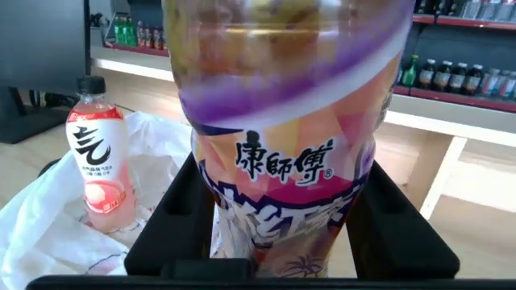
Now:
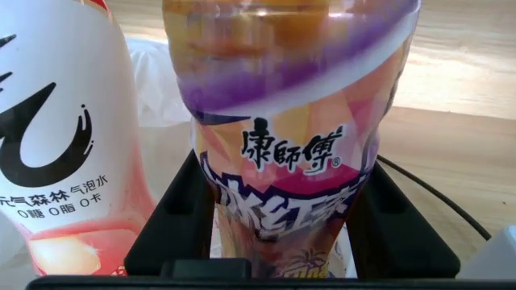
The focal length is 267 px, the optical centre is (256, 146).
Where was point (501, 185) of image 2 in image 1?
hidden
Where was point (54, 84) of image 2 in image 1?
[102, 139]
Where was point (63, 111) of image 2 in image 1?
[103, 146]
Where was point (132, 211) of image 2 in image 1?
[119, 181]
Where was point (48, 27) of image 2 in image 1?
[104, 127]
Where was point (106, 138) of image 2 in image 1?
[113, 154]
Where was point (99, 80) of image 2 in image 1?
[114, 139]
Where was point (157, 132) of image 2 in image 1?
[150, 158]
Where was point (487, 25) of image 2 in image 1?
hidden
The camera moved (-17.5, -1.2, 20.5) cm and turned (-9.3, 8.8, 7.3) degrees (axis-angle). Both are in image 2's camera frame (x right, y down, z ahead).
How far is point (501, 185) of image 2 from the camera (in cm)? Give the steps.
In image 1: hidden, so can't triangulate
Depth by eye: about 27.4 cm
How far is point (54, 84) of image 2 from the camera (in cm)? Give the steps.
In image 1: (102, 139)
Lens distortion: small
Corrected for the turn = (102, 139) rotated by (9.3, -8.8, -7.3) degrees = (37, 117)
Parallax in y = 117 - 84 = 33 px
Pixels from centre = 117 - 146 = -29 px
Depth = (focal length * move down - pixels from centre * move ahead) / parallax = (267 * (-1.2) - (-29) * 20.5) / 33 = (-320.4 - (-594.5)) / 33 = 274.1 / 33 = 8.3 cm
